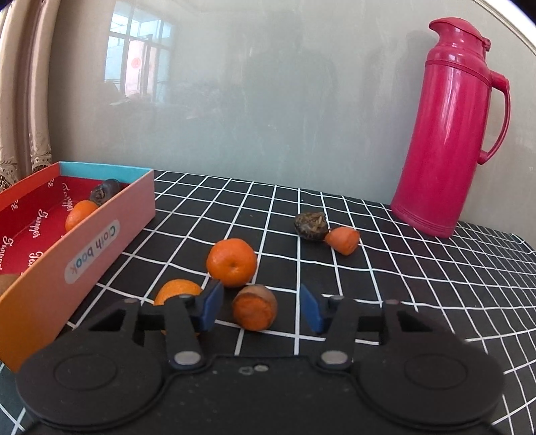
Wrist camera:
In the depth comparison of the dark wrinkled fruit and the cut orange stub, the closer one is the cut orange stub.
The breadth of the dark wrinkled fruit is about 39 mm.
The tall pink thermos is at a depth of 284 mm.
